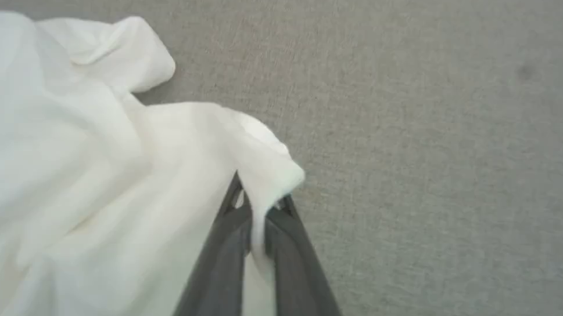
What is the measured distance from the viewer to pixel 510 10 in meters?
0.22

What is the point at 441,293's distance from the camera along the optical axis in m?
0.14

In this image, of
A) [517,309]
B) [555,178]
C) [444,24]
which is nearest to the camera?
[517,309]

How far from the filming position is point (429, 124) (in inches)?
6.69

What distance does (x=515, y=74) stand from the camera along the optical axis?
0.20 m

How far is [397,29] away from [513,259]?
0.480 feet

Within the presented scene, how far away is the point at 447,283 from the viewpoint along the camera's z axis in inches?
5.61

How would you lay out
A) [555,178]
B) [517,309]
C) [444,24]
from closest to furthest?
[517,309]
[555,178]
[444,24]

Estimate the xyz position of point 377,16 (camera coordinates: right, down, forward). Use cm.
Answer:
(6.5, -9.7, 19.8)

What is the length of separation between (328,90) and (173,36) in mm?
102

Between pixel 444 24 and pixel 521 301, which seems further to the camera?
pixel 444 24

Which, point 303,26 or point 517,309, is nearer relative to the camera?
point 517,309

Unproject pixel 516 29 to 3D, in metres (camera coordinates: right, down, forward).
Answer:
(0.167, -0.091, 0.213)

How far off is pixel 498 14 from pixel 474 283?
0.19 meters

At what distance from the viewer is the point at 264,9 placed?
188 millimetres

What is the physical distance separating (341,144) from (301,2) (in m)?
0.11

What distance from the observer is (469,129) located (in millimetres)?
173

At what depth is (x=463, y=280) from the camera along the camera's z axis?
14.4 cm

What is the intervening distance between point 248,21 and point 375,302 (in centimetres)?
17.4

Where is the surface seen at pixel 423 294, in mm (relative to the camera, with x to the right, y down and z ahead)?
(64, 62, 140)

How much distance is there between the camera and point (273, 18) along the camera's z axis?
18.6cm

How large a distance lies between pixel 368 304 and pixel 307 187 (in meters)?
0.06
